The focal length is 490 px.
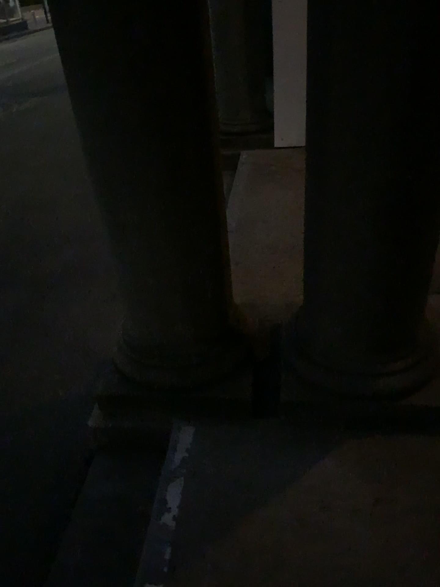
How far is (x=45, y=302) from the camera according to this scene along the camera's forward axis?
2893mm

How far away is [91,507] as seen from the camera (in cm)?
170

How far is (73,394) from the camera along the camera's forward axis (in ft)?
7.21

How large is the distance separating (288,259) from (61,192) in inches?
105

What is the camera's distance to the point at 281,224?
2.94 meters

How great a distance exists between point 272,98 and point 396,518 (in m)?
3.50

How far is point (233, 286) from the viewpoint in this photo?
243 cm

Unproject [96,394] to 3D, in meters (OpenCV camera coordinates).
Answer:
(-0.49, 0.42, 1.92)

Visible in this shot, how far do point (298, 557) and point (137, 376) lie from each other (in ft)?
2.62

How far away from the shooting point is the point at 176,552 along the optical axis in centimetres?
138

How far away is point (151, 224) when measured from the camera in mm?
1446

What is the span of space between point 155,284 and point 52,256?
207 centimetres

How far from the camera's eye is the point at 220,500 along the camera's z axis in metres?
1.50

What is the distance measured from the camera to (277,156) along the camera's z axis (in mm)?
3877

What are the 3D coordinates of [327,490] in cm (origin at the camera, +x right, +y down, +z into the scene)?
(33, 62, 149)

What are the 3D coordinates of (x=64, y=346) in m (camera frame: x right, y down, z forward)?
(-0.80, 0.30, 2.51)
